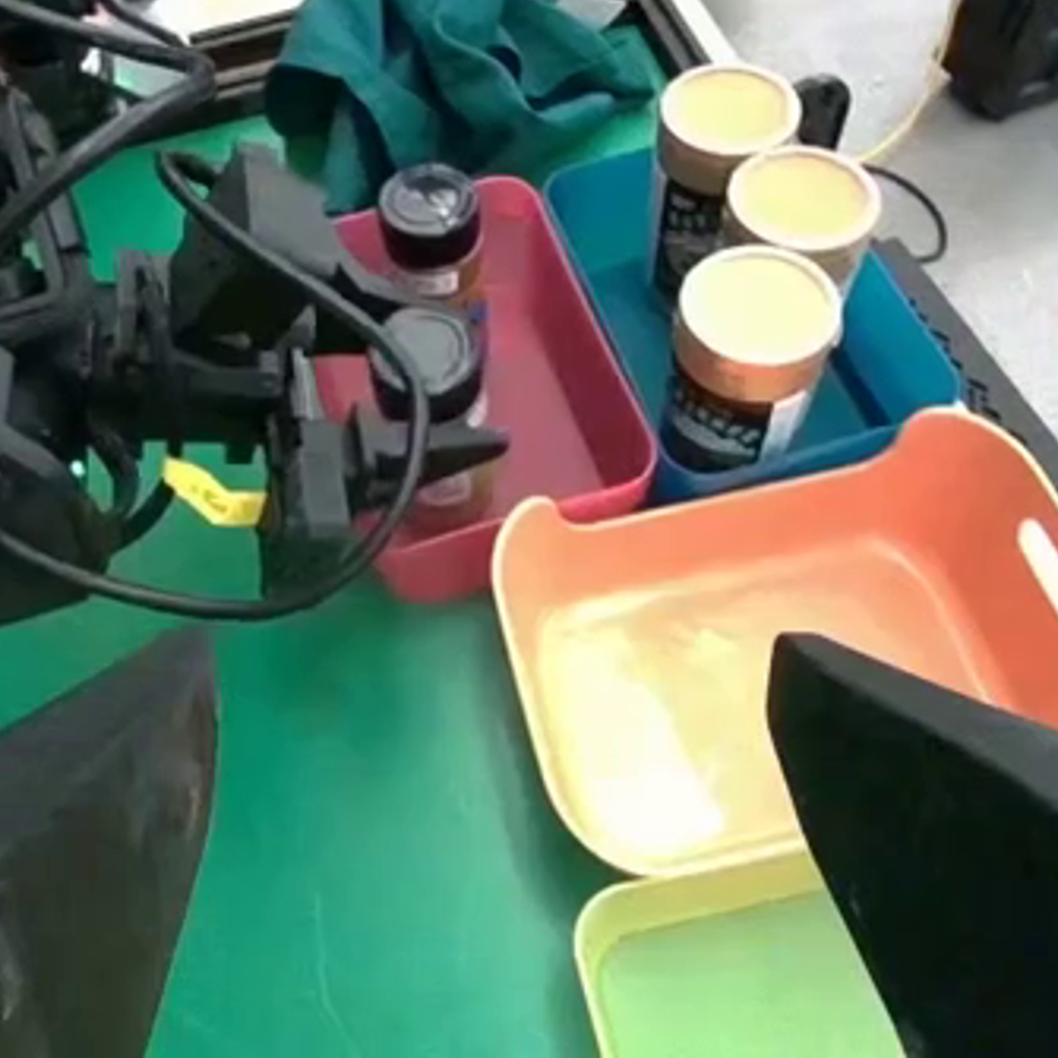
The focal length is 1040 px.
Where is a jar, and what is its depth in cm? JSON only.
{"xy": [759, 298], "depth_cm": 38.7}
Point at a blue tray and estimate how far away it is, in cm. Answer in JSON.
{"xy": [892, 377], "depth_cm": 45.1}
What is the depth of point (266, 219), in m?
0.326
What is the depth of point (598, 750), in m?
0.417
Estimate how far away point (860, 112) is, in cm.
186.2
